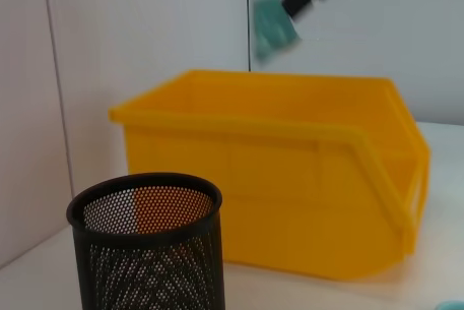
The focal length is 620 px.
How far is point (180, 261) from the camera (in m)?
0.31
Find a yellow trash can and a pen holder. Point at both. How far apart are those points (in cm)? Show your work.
Yellow trash can: at (317, 161), depth ≈ 40.3 cm
Pen holder: at (161, 222), depth ≈ 37.7 cm
Gap in the image plane ≈ 10.5 cm
Depth gap = 40.3 − 37.7 = 2.6 cm
Distance = √(gap in the image plane² + depth gap²) = √(10.5² + 2.6²) = 10.8 cm
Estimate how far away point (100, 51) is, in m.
0.55
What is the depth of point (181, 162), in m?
0.45
